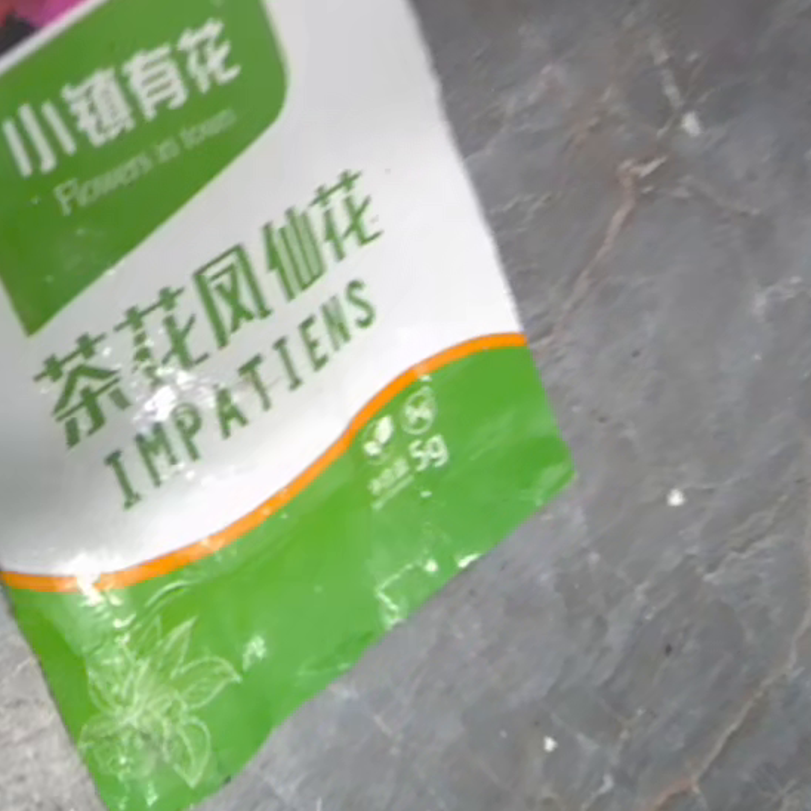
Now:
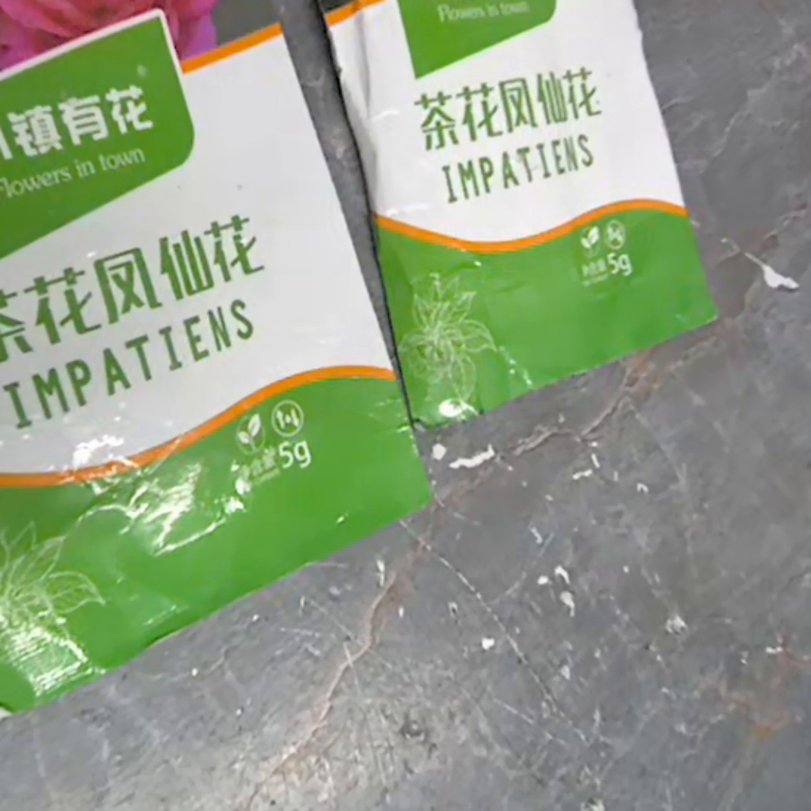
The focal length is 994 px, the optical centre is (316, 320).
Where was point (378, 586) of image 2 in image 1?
out of view
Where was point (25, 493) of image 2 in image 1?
out of view
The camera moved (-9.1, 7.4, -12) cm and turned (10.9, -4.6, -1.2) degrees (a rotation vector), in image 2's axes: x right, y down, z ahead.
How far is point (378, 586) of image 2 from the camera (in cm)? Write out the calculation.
In image 1: out of view, so can't triangulate
Depth ≈ 22.8 cm
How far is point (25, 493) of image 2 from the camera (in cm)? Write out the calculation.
In image 1: out of view, so can't triangulate
Depth ≈ 18.8 cm
